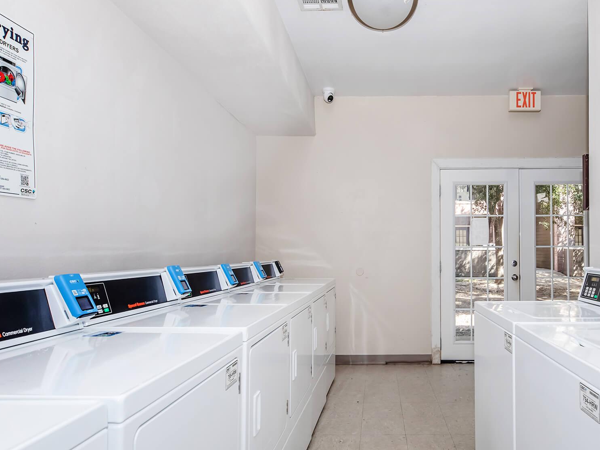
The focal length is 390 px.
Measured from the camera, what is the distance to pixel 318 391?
249cm

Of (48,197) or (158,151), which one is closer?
(48,197)

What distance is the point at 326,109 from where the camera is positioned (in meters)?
3.97

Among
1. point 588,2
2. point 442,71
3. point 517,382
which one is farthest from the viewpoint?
point 442,71

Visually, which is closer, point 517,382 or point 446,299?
point 517,382

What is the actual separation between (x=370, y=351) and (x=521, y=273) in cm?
166

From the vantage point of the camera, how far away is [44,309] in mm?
1161

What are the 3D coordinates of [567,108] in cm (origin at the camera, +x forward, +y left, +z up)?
(349, -258, 112)

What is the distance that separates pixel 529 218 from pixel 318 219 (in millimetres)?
2051

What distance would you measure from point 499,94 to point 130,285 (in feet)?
11.9

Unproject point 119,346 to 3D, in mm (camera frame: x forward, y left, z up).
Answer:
(1008, 425, -301)

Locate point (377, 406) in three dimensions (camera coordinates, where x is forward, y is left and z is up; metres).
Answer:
(2.67, -0.57, -1.32)

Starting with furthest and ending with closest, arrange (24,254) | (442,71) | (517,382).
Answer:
(442,71)
(24,254)
(517,382)

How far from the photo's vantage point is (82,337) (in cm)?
114

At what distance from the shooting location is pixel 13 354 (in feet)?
3.24

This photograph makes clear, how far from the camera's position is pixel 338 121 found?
3942 mm

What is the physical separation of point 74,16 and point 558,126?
3.78 m

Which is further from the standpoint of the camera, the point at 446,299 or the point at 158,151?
the point at 446,299

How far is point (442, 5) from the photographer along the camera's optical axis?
2.40 metres

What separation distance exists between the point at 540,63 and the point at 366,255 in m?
2.21

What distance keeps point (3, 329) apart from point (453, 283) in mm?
3413

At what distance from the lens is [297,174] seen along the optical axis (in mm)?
3977

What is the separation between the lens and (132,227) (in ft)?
6.74
